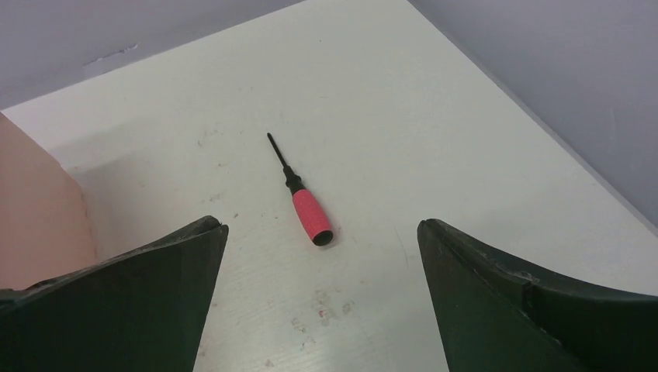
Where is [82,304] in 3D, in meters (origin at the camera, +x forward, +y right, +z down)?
(0.065, -0.048, 0.023)

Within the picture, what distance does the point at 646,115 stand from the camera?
258 mm

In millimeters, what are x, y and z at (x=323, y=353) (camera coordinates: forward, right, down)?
(244, -2, 122)

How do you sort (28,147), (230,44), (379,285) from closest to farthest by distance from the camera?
(379,285)
(28,147)
(230,44)

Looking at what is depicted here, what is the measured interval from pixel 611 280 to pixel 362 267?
0.584ft

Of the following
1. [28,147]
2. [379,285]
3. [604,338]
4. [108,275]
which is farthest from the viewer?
[28,147]

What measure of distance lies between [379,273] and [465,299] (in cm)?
17.2

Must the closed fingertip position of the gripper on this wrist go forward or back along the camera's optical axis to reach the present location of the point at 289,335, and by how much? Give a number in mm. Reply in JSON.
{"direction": "forward", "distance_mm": 106}

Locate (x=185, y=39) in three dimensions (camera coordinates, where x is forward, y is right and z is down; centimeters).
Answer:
(56.5, -23.9, -24.8)

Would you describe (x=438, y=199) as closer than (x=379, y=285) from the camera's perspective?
No

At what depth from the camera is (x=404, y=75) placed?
15.69 inches

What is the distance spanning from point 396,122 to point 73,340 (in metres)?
0.334

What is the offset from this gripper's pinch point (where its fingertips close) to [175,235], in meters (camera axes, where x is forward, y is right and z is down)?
(-0.032, -0.050, -0.001)

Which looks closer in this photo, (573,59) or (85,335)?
(85,335)

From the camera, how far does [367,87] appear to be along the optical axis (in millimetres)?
398

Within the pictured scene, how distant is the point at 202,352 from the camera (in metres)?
0.259

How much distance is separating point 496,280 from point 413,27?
0.441 m

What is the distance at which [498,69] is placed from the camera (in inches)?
15.57

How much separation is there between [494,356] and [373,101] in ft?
1.079

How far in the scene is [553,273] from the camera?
8.6cm

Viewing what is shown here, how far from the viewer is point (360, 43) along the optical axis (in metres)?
0.449

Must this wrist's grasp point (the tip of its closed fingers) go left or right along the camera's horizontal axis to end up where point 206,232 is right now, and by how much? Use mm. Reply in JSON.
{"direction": "left", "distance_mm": 43}

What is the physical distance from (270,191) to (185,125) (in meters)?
0.166

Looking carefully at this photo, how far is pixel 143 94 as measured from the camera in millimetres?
474

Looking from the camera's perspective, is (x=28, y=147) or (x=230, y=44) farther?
(x=230, y=44)

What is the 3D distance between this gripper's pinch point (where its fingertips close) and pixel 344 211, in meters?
0.161

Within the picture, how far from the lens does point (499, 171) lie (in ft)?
0.994
